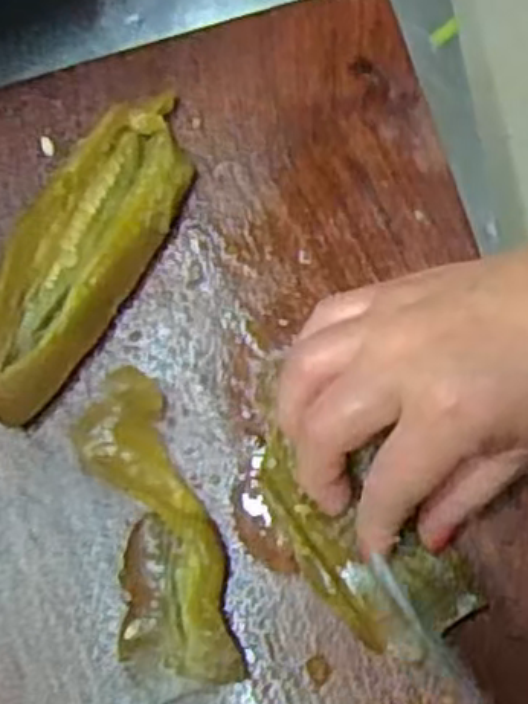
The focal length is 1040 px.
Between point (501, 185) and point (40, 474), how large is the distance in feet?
3.38

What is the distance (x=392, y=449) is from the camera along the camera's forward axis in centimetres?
36.2

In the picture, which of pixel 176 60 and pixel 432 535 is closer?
pixel 432 535

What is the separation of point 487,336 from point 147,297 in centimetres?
14.8

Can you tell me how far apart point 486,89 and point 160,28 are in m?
0.94

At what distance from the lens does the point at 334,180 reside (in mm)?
432

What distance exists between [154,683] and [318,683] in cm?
6.2

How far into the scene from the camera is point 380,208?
43.0 cm

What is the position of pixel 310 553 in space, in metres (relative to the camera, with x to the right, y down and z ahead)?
(0.018, 0.078, 0.404)

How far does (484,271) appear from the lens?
37.6 centimetres

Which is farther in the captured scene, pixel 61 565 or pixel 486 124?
pixel 486 124

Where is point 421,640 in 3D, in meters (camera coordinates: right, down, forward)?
(0.060, 0.109, 0.396)

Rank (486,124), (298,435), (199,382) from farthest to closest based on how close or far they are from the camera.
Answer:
(486,124) > (199,382) > (298,435)

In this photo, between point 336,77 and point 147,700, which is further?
point 336,77

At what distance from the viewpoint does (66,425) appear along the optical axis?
424 millimetres

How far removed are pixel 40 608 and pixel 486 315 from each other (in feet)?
0.68

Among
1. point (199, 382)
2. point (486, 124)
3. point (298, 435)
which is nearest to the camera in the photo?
point (298, 435)

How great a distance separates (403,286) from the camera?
0.39 metres

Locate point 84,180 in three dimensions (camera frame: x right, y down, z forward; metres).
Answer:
(-0.074, -0.070, 0.426)

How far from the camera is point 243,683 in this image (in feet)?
1.32

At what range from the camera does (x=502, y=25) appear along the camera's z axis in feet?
4.43

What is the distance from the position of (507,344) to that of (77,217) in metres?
0.18

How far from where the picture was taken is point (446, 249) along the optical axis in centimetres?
43.0
